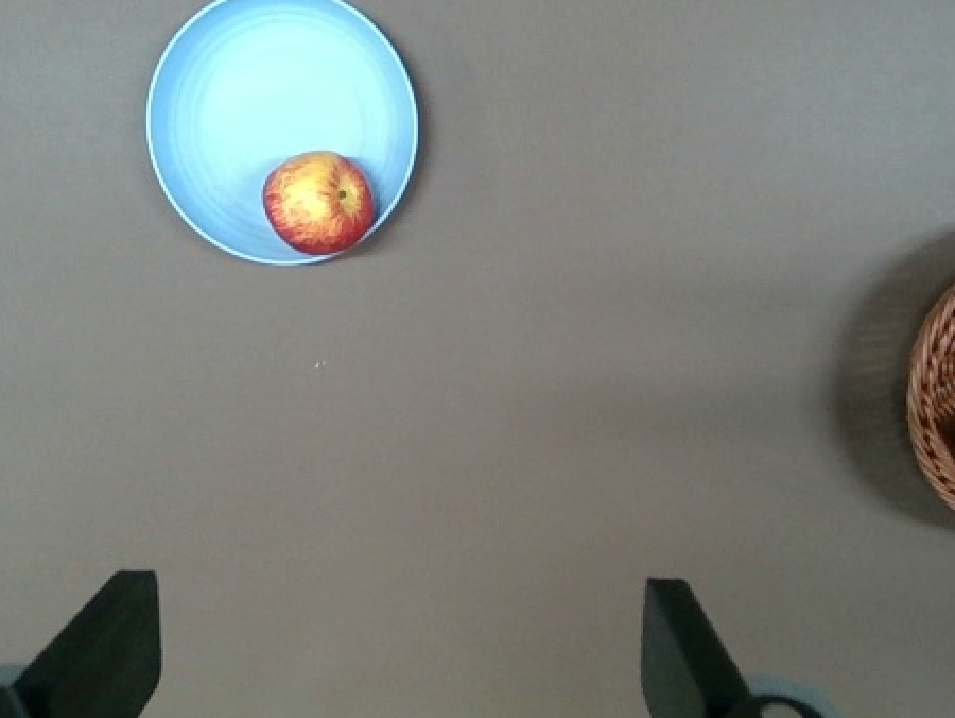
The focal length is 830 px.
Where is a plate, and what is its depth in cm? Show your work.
Position in the image: (245, 94)
Edges: (147, 125), (417, 125)
Size in pixels = 417 - 147 = 270 px
Physical size ≈ 19.8 cm
Distance from the camera = focal length * physical size / size in pixels = 830 * 19.8 / 270 = 60.9 cm
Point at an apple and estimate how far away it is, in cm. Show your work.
Position in the image: (317, 202)
Edges: (296, 158), (343, 251)
Size in pixels = sqrt((343 - 296)^2 + (251 - 158)^2) = 104 px
Physical size ≈ 7.3 cm
Distance from the camera = focal length * physical size / size in pixels = 830 * 7.3 / 104 = 58.3 cm
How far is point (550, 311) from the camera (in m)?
0.64
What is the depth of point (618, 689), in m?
0.70
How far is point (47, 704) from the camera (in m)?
0.11
